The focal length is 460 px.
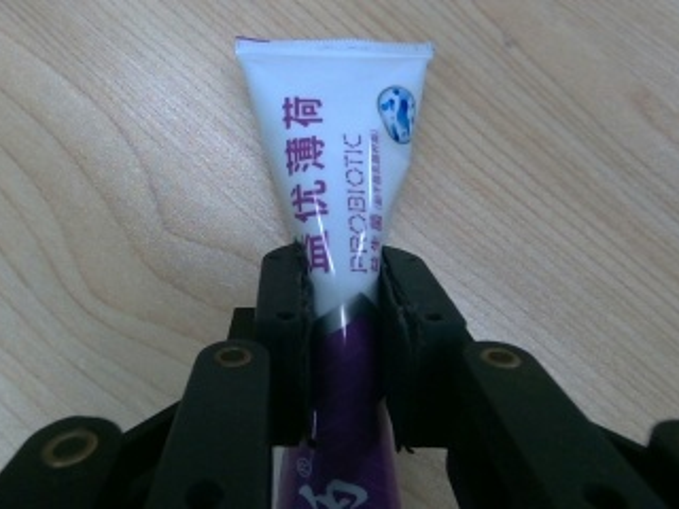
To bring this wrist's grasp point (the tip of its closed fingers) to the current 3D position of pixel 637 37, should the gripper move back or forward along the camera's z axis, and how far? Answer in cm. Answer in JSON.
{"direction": "forward", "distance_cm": 1.8}

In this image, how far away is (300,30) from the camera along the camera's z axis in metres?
0.123

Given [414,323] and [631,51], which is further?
[631,51]

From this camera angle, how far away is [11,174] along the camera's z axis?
11.2cm

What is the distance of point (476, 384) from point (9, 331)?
4.35 inches

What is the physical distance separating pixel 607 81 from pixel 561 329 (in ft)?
0.221

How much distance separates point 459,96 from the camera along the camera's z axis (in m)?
0.125

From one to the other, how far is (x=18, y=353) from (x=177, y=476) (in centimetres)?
8.9

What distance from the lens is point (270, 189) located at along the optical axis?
0.119 meters

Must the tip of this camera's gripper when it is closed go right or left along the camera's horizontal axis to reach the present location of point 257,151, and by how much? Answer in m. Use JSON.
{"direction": "left", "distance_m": 0.020}

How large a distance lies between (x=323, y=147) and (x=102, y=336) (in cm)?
7.4

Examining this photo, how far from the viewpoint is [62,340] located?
11.0cm

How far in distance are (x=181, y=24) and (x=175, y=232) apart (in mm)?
56

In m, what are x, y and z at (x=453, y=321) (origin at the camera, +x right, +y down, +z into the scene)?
(0.018, 0.011, 0.075)

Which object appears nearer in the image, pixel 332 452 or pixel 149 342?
pixel 332 452

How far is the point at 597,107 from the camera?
0.128 metres

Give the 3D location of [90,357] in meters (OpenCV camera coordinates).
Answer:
(-0.063, 0.026, 0.110)

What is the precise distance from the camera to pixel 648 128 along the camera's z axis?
129 mm

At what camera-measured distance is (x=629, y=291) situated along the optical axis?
0.410 ft

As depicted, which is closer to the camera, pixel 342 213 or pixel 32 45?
pixel 342 213

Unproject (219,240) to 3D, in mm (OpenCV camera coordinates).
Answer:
(-31, -4, 116)

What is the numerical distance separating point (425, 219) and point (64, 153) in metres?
0.096

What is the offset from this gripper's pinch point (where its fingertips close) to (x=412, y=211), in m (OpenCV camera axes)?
(0.020, -0.018, 0.009)

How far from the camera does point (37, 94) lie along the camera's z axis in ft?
0.377

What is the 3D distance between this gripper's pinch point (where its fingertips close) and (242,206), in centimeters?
3.1
